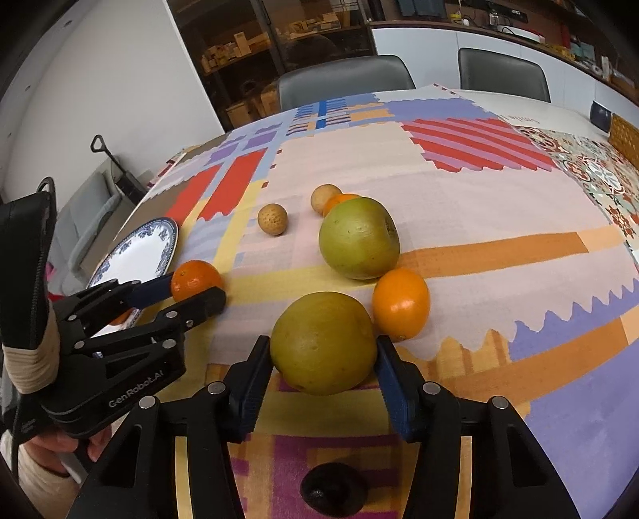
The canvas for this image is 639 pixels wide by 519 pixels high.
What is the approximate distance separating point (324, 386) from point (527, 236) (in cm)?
18.2

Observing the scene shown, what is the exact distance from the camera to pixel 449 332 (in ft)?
0.400

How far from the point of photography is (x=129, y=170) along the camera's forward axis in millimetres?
1443

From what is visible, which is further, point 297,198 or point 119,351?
point 297,198

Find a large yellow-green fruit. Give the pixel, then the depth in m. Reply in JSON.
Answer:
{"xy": [323, 343], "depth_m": 0.090}

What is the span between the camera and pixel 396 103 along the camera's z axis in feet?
1.279

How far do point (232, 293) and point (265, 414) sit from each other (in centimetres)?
9.6

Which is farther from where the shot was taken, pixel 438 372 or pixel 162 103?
pixel 162 103

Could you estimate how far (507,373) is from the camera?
97 millimetres

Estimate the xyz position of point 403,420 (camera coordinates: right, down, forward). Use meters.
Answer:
(0.025, 0.044, 0.063)

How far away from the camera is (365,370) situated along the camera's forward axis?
0.097m

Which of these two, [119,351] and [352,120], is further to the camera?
[352,120]

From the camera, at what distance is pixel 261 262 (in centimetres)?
19.2

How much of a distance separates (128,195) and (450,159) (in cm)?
208.5

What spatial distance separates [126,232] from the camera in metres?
0.347

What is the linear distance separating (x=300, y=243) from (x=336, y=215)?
66 mm

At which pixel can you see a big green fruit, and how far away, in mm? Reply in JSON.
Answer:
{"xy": [359, 238], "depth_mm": 125}

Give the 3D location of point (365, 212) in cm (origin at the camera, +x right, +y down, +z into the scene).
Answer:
(2.2, -3.3, 12.7)

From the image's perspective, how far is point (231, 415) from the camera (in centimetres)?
6.5
